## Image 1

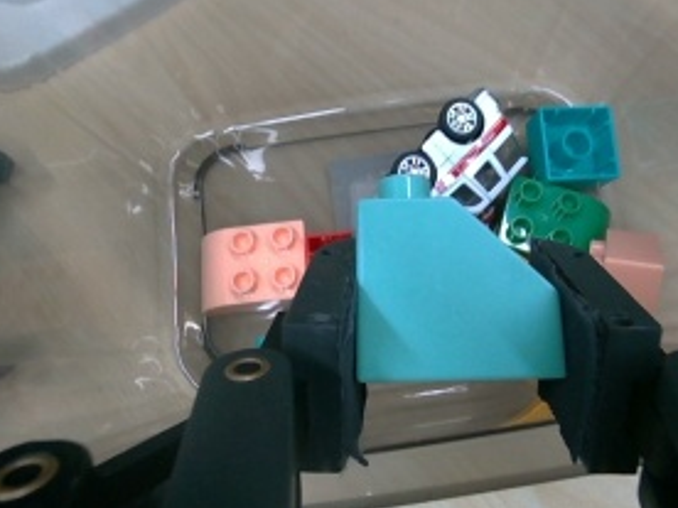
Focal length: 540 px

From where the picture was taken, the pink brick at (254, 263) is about 21.2 centimeters away.
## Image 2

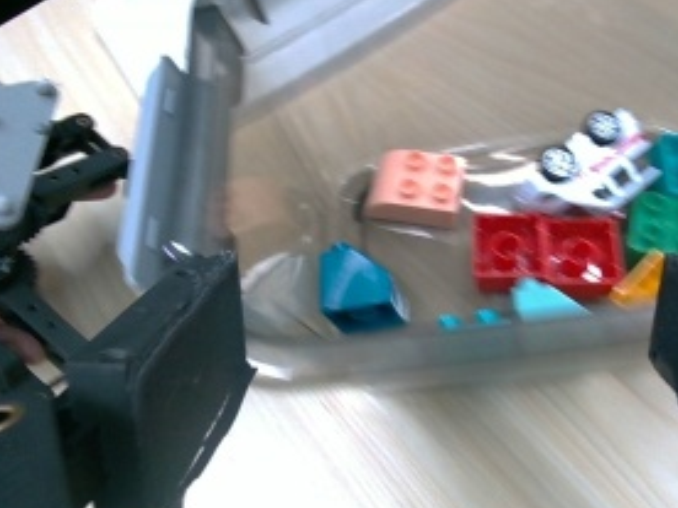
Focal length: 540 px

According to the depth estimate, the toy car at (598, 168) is 23.6 centimeters from the camera.
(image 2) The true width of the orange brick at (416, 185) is 4.5 centimeters.
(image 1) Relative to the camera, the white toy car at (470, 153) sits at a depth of 20.3 centimeters.
